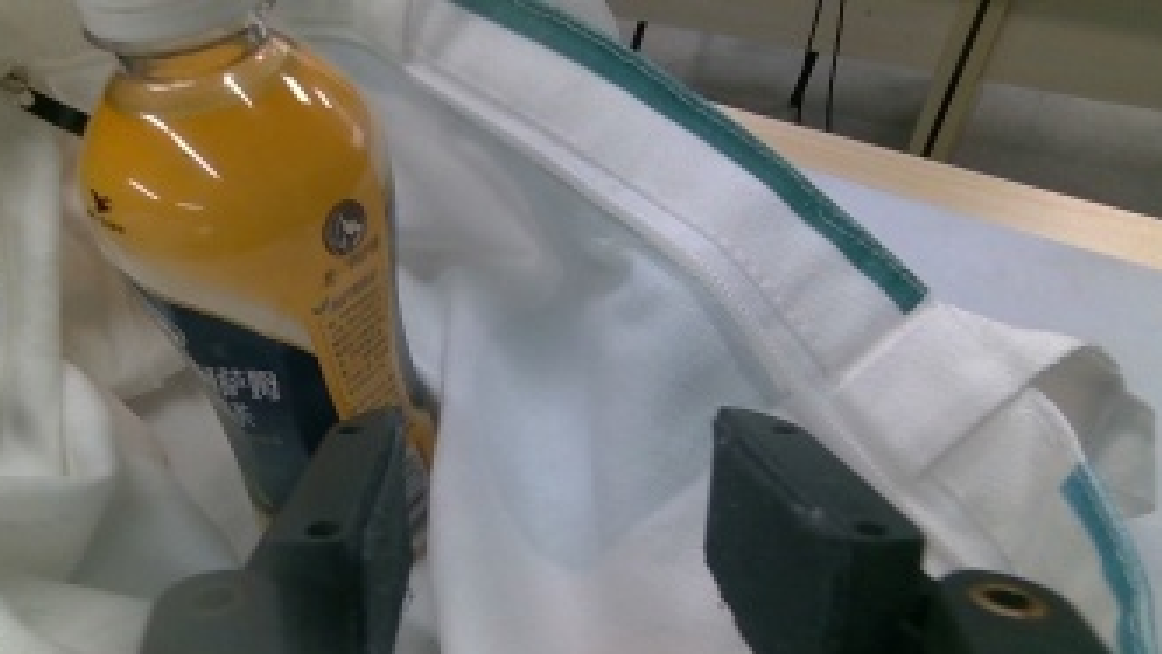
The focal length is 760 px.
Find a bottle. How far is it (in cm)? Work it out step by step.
Location: (232, 148)
Opposite edges: (131, 276), (389, 232)
Size in the image = sqrt((389 - 131)^2 + (276 - 232)^2) = 262 px
Real size: about 4.9 cm
Depth = focal length * real size / size in the image = 760 * 4.9 / 262 = 14.2 cm
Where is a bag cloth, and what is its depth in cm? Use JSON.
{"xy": [645, 288], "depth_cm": 16.8}
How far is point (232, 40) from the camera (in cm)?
12.5
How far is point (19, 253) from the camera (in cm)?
21.5
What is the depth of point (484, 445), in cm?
20.2
